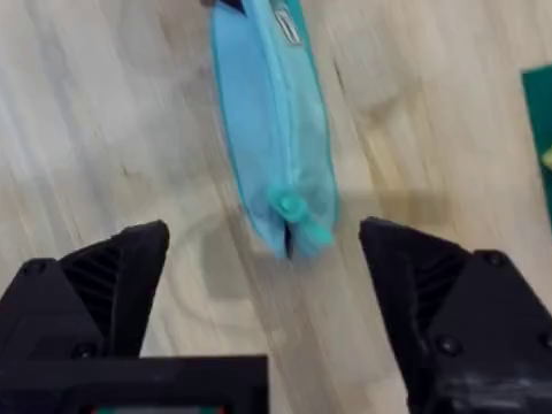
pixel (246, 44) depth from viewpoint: 12.1 inches.
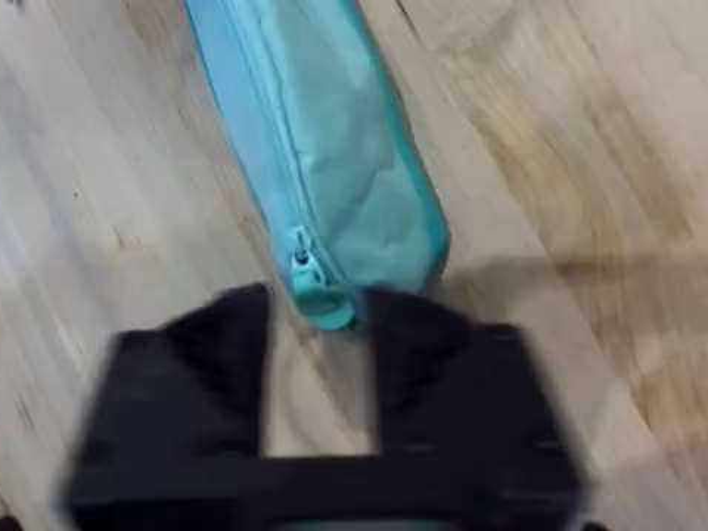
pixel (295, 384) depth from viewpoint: 11.9 inches.
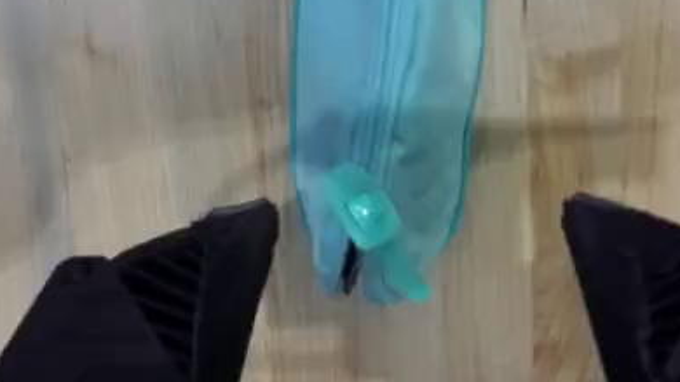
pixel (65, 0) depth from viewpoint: 12.5 inches.
